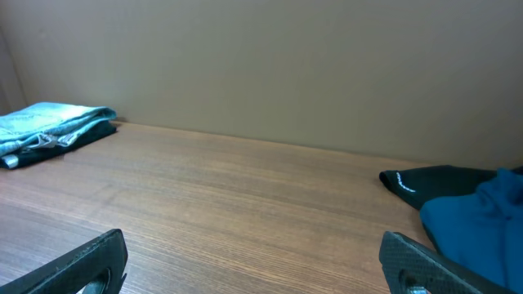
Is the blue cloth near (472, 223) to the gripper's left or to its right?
right
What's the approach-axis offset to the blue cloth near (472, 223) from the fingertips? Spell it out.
twenty-two centimetres
